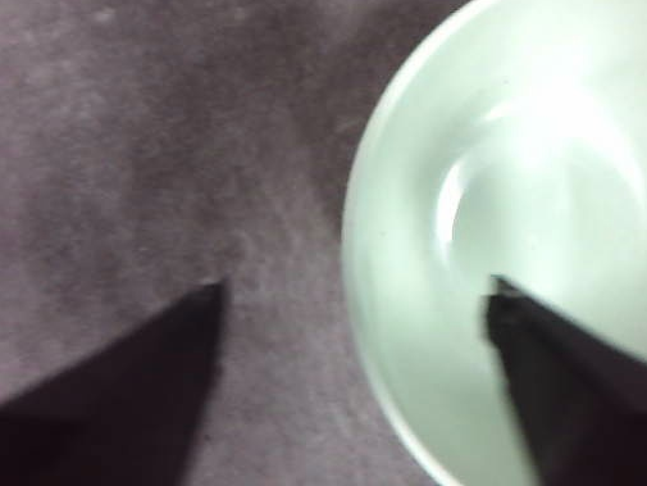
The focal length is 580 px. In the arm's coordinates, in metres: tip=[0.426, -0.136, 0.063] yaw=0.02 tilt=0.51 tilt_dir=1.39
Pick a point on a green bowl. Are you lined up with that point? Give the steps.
Green bowl: at (559, 145)
Spot straight below the gripper: (355, 296)
Error right in the image ≈ 0.075 m
Error up in the image ≈ 0.047 m
Image right, in the arm's axes = (cos(yaw), sin(yaw)) = (cos(0.02), sin(0.02)) = (1.000, 0.020)
Image up, in the arm's axes = (-sin(yaw), cos(yaw)) = (-0.020, 1.000)
Move = error right × image right + error up × image up = 0.075 × (1.000, 0.020) + 0.047 × (-0.020, 1.000) = (0.074, 0.049) m
Goal = tip + move = (0.426, -0.136) + (0.074, 0.049) = (0.500, -0.087) m
Distance to move = √(0.074² + 0.049²) = 0.089 m
Lined up (within 0.02 m)? 0.089 ≥ 0.02, so no
